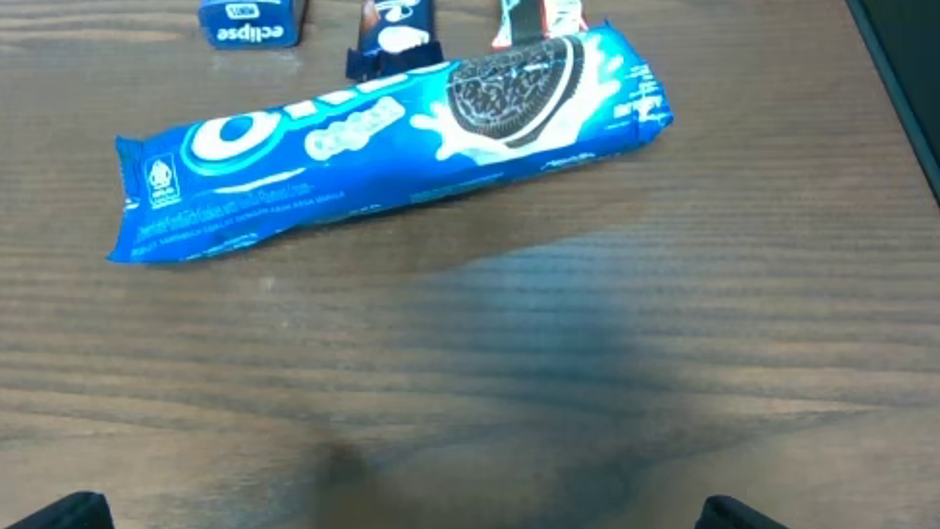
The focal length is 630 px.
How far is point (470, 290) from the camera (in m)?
0.208
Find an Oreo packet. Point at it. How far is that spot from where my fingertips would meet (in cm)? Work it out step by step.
Where the fingertips would meet: at (389, 527), depth ≈ 9.5 cm
Oreo packet: at (441, 130), depth ≈ 19.3 cm
Ahead = object depth - fingertip depth = 19.3 - 9.5 = 9.8 cm
Right of the fingertips ≈ 1.5 cm
Down from the fingertips ≈ -8.8 cm
Straight-line distance = √(ahead² + right² + down²) = √(9.8² + 1.5² + (-8.8)²) = 13.3 cm
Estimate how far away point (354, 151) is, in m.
0.192
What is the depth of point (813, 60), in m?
0.245
